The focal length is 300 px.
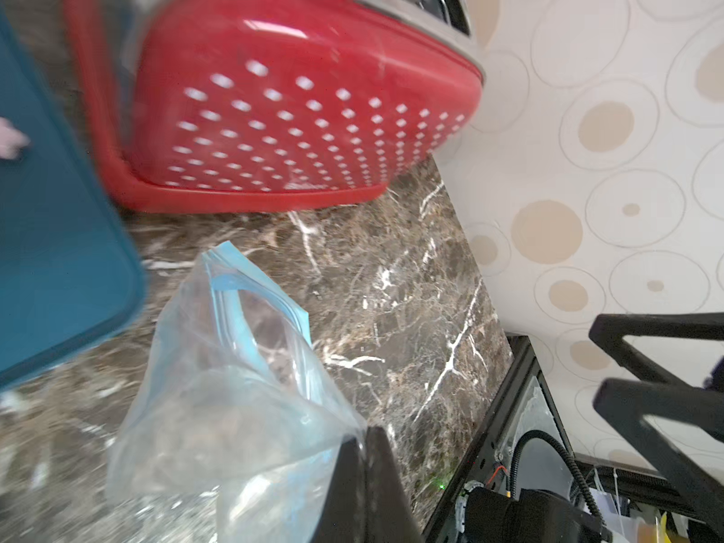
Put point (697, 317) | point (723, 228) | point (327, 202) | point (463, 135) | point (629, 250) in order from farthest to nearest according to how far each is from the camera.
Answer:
point (463, 135), point (629, 250), point (723, 228), point (327, 202), point (697, 317)

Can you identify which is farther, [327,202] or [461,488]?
[461,488]

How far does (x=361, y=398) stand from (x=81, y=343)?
245mm

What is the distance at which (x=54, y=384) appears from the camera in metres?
0.195

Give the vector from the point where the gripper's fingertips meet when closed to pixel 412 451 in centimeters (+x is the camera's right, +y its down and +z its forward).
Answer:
(6.0, 15.4, 27.3)

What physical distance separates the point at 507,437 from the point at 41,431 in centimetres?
54.8

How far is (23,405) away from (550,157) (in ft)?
1.974

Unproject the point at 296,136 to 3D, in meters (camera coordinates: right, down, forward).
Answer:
(-0.041, -0.078, 0.189)

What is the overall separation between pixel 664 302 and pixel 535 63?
0.367 meters

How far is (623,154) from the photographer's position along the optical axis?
1.304 ft

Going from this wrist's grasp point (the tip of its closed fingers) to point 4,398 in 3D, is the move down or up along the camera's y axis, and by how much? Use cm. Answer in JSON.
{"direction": "down", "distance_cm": 2.1}

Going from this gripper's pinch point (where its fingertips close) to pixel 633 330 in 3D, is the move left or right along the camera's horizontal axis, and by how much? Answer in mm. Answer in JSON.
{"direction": "right", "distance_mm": 144}

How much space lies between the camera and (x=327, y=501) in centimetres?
6.7

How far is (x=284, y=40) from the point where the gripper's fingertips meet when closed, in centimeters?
14.8

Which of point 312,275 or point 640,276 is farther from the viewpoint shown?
point 640,276

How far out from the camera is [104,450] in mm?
204

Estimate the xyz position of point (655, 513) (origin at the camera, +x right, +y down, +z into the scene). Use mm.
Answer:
(559, 431, 575)

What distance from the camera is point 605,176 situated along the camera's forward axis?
41.8cm

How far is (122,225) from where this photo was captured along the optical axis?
23.0 cm

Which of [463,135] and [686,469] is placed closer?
[686,469]

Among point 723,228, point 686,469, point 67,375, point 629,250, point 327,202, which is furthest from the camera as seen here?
point 629,250

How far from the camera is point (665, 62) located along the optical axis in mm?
343

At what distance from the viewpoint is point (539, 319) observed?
56.3cm

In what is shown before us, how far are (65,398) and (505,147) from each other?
22.52 inches

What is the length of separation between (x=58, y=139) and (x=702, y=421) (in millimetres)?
372

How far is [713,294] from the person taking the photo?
399mm

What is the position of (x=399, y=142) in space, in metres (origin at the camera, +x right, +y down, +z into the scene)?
(0.030, -0.096, 0.243)
